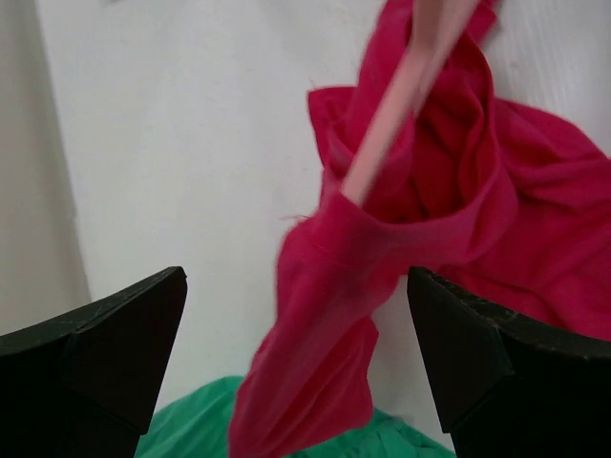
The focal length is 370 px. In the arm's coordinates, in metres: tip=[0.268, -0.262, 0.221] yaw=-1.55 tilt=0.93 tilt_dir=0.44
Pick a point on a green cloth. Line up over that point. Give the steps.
Green cloth: at (189, 428)
Spot straight below the gripper: (416, 238)
Error right in the image ≈ -0.211 m
Error up in the image ≈ -0.198 m
Image right, in the arm's axes = (cos(yaw), sin(yaw)) = (cos(-1.55), sin(-1.55)) = (0.021, -1.000)
Image up, in the arm's axes = (-sin(yaw), cos(yaw)) = (1.000, 0.021)
Move = error right × image right + error up × image up = -0.211 × (0.021, -1.000) + (-0.198) × (1.000, 0.021) = (-0.202, 0.207) m
Target = tip + move = (0.268, -0.262) + (-0.202, 0.207) = (0.066, -0.055) m
Length of the move = √((-0.202)² + 0.207²) = 0.289 m
Lined up already (within 0.02 m)? 0.289 ≥ 0.02, so no
